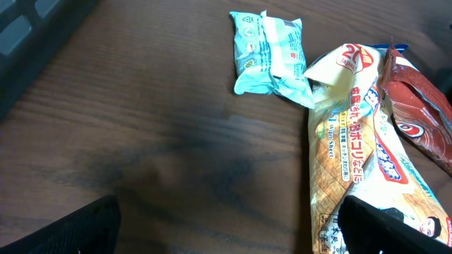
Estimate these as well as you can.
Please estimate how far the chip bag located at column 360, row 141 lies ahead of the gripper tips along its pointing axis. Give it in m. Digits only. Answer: 0.079
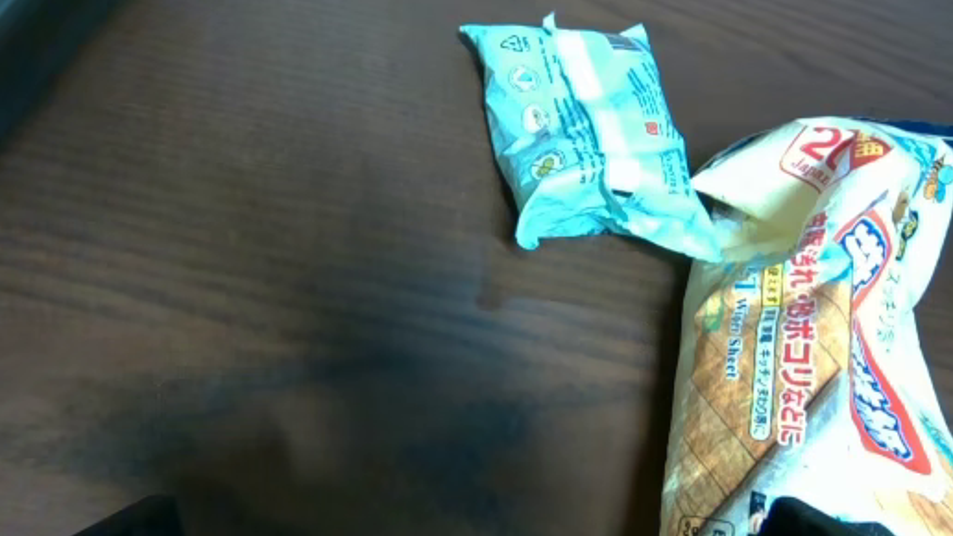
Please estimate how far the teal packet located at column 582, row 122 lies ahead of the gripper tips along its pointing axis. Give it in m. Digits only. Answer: 0.156
